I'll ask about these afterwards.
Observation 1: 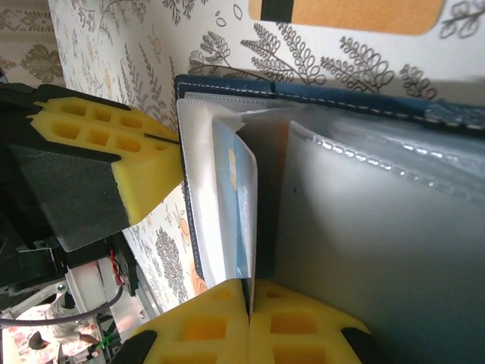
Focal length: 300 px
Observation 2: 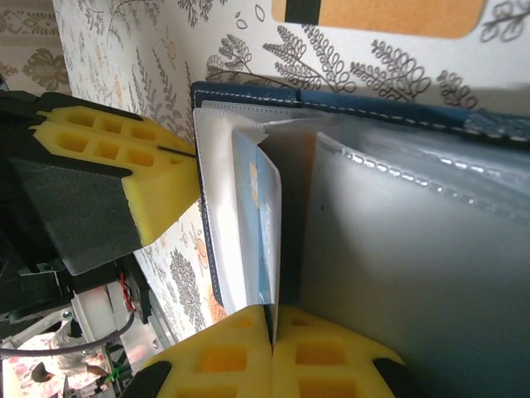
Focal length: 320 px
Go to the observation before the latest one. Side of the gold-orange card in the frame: right.
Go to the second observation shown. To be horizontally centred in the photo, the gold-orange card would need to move left.
